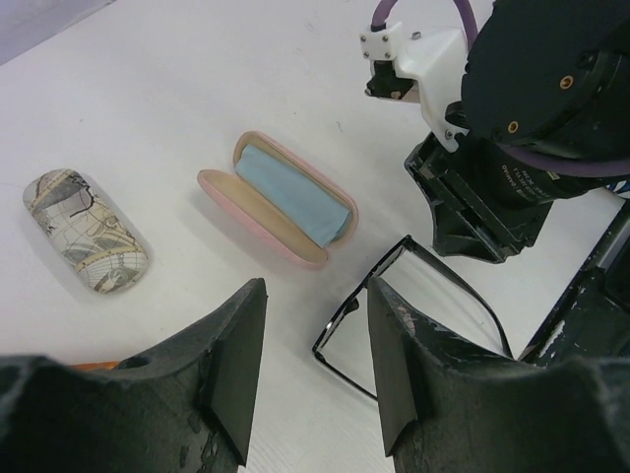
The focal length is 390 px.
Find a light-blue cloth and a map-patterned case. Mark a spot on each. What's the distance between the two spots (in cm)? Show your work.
Light-blue cloth: pixel (302, 201), depth ≈ 40.1 cm
Map-patterned case: pixel (86, 232), depth ≈ 36.6 cm
Gap across the image ≈ 20.9 cm
Depth gap = 40.1 - 36.6 = 3.5 cm
Distance = sqrt(gap across the image^2 + depth gap^2) = sqrt(20.9^2 + 3.5^2) = 21.2 cm
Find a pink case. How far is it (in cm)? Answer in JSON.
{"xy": [277, 238], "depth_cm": 35.7}
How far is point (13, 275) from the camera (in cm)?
38.6
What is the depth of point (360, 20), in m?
0.548
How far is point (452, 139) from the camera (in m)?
0.236
